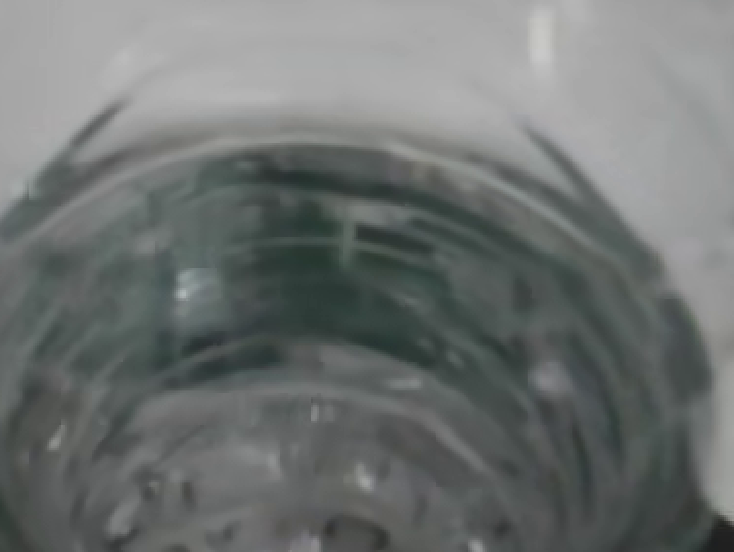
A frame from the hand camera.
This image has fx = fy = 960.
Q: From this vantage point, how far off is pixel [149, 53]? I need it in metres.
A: Looks like 0.313m.
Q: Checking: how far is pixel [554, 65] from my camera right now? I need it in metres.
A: That's 0.325m.
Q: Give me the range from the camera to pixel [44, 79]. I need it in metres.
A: That's 0.296m.
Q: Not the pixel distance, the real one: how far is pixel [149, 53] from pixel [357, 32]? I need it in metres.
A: About 0.073m.
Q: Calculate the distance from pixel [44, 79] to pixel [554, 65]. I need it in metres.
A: Best guess: 0.169m.
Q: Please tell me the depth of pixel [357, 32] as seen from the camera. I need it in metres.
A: Roughly 0.332m.
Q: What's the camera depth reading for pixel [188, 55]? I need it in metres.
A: Somewhere near 0.313m.
